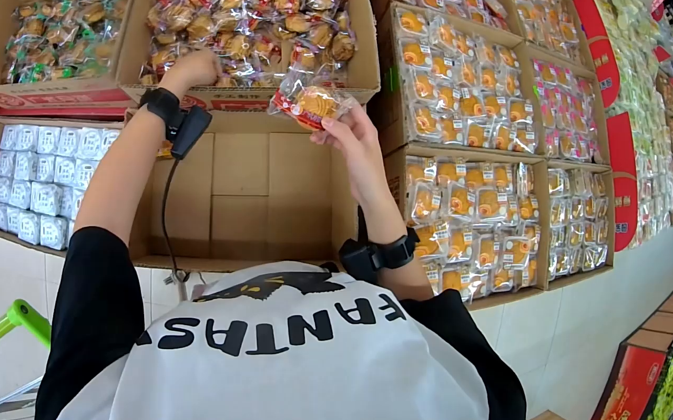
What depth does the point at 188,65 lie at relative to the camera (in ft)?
1.16

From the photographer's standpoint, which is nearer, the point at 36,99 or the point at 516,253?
the point at 36,99

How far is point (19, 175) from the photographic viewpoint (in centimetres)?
43.1

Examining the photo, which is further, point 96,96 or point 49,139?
point 49,139

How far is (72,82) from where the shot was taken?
348mm

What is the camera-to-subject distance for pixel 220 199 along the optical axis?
0.62 meters

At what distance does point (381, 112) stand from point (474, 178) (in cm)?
23.4

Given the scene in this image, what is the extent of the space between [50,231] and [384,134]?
0.69m

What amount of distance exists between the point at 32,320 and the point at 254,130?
0.54m

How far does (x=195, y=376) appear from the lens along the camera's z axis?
0.19 meters

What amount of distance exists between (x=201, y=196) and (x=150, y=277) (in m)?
0.83

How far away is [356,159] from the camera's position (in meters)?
0.35

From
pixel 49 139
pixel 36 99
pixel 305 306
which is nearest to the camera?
pixel 305 306

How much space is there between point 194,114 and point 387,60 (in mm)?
404

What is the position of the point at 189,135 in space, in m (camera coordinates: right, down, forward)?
(-0.180, -0.091, 0.361)

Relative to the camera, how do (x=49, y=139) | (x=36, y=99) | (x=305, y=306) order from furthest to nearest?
(x=49, y=139)
(x=36, y=99)
(x=305, y=306)

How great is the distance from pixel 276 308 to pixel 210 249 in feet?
1.29

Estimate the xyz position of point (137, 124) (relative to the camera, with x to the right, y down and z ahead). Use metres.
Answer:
(-0.217, -0.092, 0.298)

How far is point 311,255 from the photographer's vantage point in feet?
2.21

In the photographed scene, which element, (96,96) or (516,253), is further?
(516,253)

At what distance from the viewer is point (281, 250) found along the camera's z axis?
2.155 feet

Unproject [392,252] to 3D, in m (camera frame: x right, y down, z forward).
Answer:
(0.070, 0.053, 0.392)

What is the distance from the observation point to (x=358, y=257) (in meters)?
0.39
